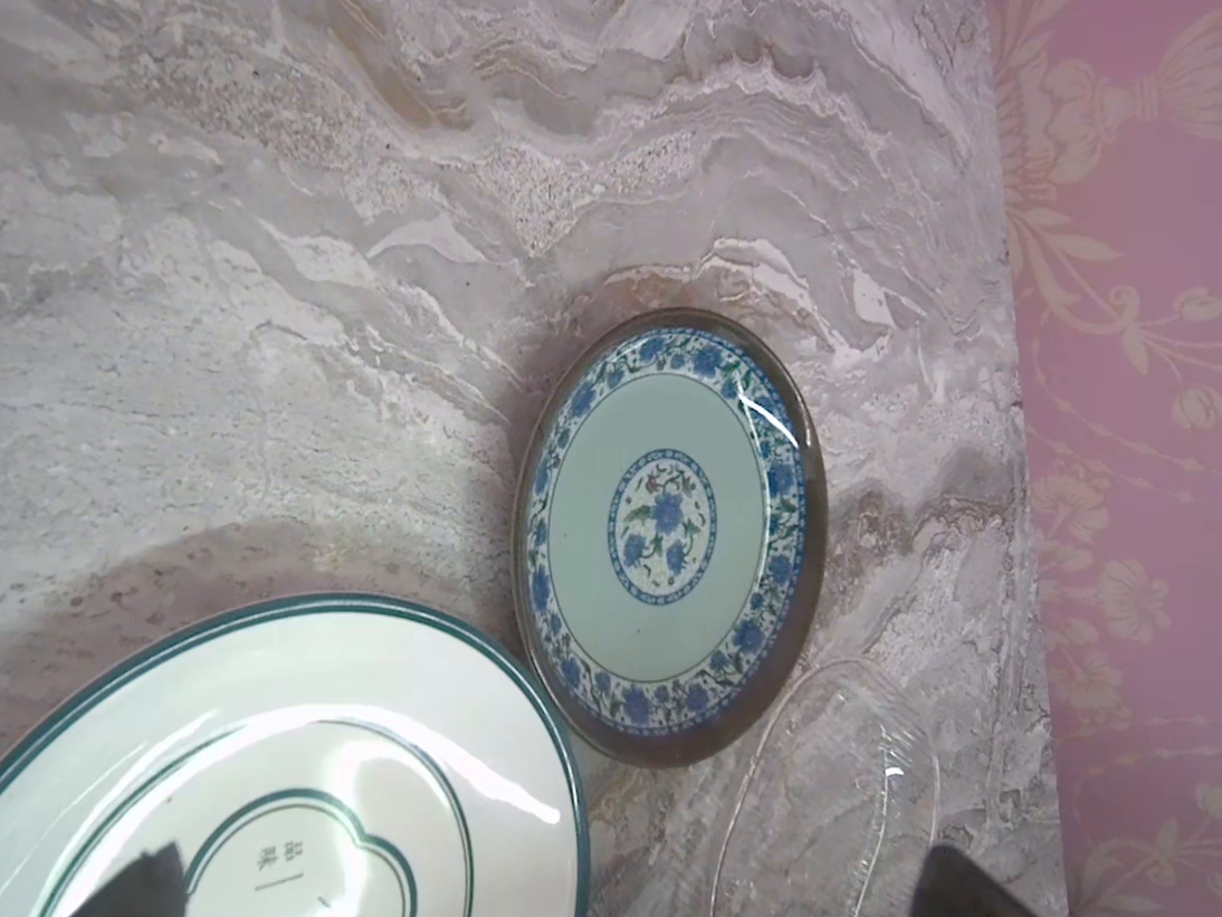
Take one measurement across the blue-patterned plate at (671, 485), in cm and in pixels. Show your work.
Actual size ≈ 15.0 cm
Edges: (670, 311), (670, 763)
Size in pixels = 763 - 311 = 452 px
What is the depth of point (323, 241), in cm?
21.0
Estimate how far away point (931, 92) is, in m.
0.379
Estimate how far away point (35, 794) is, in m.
0.164
